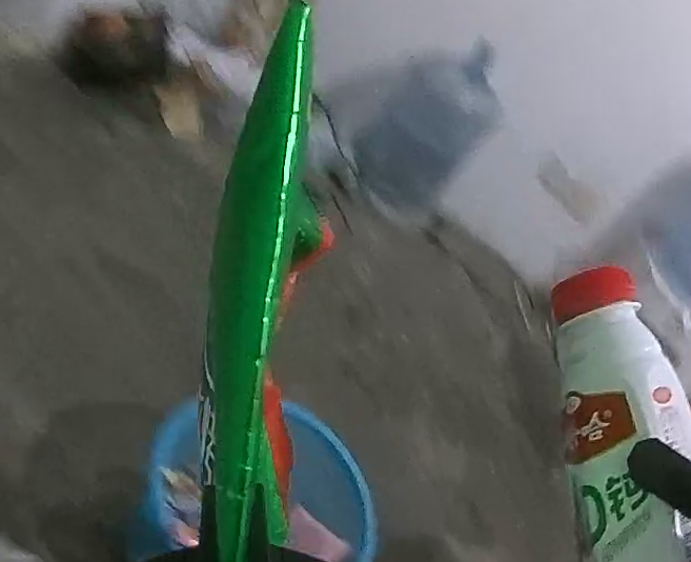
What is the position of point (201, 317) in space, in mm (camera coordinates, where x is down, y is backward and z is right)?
(57, -1015, -229)

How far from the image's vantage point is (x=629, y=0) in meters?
1.410

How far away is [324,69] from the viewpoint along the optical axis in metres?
1.707

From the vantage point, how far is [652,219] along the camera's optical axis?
1.671m

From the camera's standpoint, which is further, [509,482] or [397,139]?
[397,139]

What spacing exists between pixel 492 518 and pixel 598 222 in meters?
0.967

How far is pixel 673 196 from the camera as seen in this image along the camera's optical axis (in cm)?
162.2

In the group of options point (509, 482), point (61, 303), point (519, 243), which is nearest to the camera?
point (61, 303)

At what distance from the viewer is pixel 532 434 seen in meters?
1.372

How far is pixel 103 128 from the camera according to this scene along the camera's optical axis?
121.9cm

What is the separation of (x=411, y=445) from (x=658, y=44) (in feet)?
3.864

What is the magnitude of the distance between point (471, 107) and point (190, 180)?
68.0 centimetres

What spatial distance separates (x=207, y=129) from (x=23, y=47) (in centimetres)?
47.0

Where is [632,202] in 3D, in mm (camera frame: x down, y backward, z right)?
(-230, -1671, 803)

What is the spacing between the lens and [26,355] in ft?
2.568

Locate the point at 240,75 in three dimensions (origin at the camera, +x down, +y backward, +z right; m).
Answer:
(-0.489, -1.464, -0.234)

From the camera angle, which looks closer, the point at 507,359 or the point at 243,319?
the point at 243,319

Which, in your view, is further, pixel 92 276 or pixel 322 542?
pixel 92 276

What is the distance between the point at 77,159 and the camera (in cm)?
110.6

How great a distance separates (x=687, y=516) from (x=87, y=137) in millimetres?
1214

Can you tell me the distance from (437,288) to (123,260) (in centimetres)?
77.6

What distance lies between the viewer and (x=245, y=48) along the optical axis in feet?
5.162

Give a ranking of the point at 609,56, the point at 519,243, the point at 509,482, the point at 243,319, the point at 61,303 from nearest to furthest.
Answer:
the point at 243,319 → the point at 61,303 → the point at 509,482 → the point at 609,56 → the point at 519,243
